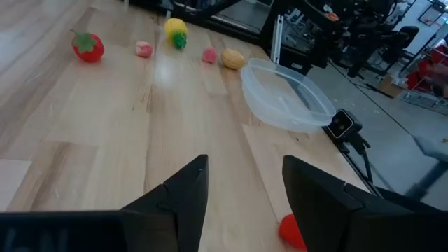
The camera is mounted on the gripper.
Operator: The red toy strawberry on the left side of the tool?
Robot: yep
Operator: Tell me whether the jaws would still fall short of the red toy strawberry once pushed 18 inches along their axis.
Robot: nope
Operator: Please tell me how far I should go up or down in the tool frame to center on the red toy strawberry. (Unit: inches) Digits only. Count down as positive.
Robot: -2.2
